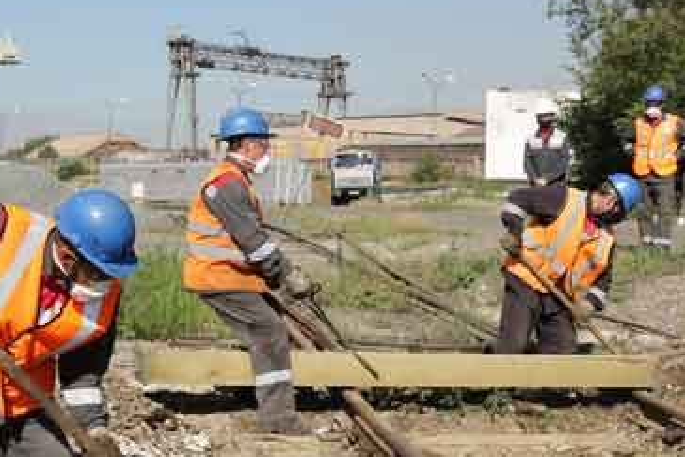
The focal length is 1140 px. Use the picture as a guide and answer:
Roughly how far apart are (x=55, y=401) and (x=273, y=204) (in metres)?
28.0

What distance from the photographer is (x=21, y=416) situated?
431 centimetres

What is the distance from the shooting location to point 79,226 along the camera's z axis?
4.12m

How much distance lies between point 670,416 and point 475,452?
1330mm

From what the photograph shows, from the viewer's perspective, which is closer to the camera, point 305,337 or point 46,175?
point 305,337

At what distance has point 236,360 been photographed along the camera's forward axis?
6.86 m

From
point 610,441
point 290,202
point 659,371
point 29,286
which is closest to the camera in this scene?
point 29,286

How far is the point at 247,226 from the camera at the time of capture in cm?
653

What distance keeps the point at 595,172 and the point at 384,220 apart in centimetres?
1668

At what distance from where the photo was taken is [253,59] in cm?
6519

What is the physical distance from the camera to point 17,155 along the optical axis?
7904 cm

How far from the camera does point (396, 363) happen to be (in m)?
6.91

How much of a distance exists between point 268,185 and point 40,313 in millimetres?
29144

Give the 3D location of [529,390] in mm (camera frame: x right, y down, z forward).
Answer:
(1281, 1106, 7710)

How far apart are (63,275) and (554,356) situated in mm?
3779

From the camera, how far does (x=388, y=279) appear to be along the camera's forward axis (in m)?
12.0

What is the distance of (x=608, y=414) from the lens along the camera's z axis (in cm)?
711

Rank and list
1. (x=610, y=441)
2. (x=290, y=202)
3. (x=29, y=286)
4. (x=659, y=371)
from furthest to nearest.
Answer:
(x=290, y=202), (x=659, y=371), (x=610, y=441), (x=29, y=286)

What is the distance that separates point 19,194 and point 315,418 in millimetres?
11005

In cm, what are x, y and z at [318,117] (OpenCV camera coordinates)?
(-107, -520, 5503)

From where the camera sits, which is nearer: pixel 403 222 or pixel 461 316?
pixel 461 316

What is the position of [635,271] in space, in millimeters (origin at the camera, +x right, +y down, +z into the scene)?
(3089, 453, 11915)

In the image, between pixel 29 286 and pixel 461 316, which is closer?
pixel 29 286
